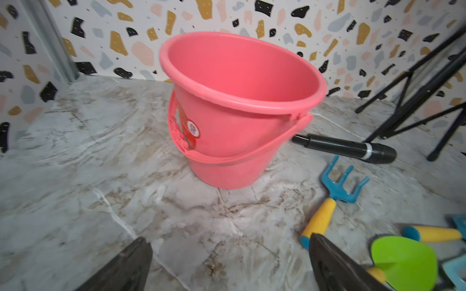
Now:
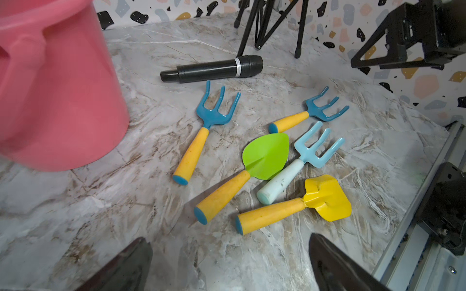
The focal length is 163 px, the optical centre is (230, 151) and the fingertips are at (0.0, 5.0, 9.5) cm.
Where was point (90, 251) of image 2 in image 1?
[222, 272]
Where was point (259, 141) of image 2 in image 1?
[394, 241]
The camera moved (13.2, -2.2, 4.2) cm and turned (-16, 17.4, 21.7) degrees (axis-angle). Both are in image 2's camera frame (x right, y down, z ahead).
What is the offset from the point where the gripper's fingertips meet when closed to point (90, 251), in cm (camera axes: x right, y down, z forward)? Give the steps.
Match in image 1: (222, 272)
Lens distortion: small
Without the rotation = (222, 272) rotated by (16, -17.4, -21.7) degrees = (209, 218)
Parallax in x = 209 - 90 = 119 px
Pixels from centre = 209 - 230 = -21 px
Depth = (focal length × move right - pixels from centre × move ahead) / parallax = (163 × 13.2 - (-21) × 4.2) / 119 = (2151.6 - (-88.2)) / 119 = 2239.8 / 119 = 18.8 cm
Right of the camera ≈ -16.2 cm
Down from the camera ≈ 10.8 cm
Offset = (right, down, depth) - fingertips = (-16.2, 10.8, 18.8) - (0.0, 5.0, 9.5) = (-16.2, 5.8, 9.3) cm
Between the fingers? no
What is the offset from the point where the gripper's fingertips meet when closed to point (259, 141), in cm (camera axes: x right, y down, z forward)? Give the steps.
Match in image 1: (394, 241)
Lens distortion: small
Without the rotation = (394, 241) rotated by (16, -17.4, -21.7) degrees = (319, 136)
Parallax in x = 319 - 259 = 60 px
Pixels from centre = 319 - 230 = 89 px
Depth = (focal length × move right - pixels from centre × move ahead) / parallax = (163 × 13.2 - 89 × 4.2) / 60 = (2151.6 - 373.8) / 60 = 1777.8 / 60 = 29.6 cm
Right of the camera = (x - centre x) × depth / focal length = (259 - 230) × 29.6 / 163 = 5.3 cm
Down from the camera = (y - centre y) × depth / focal length = (141 - 151) × 29.6 / 163 = -1.8 cm
Offset = (right, down, depth) - fingertips = (5.3, -1.8, 29.6) - (0.0, 5.0, 9.5) = (5.3, -6.8, 20.1) cm
Between the fingers? no
